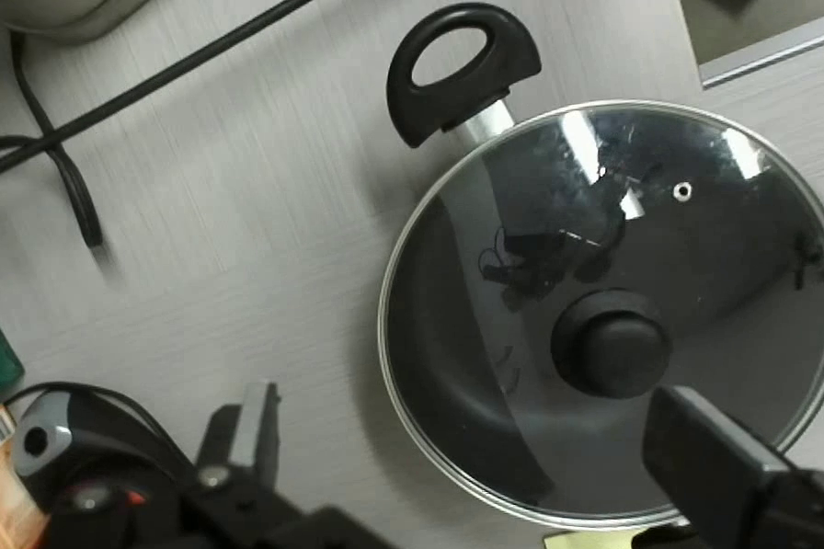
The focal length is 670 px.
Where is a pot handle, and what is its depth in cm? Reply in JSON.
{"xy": [515, 51], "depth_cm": 35.6}
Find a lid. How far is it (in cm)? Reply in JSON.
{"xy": [477, 368], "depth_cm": 42.4}
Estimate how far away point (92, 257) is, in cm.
55.2
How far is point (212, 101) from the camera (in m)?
0.501
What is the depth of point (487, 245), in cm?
39.7
